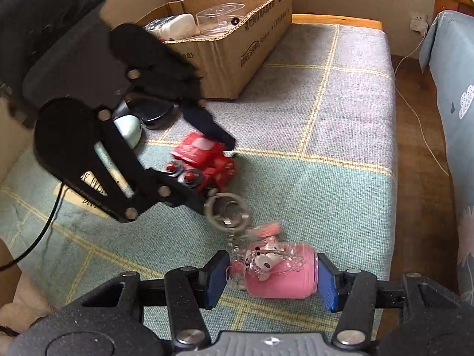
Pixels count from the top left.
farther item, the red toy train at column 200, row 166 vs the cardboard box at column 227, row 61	cardboard box
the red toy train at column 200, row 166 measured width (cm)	5.0
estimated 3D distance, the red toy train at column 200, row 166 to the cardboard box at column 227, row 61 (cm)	12.2
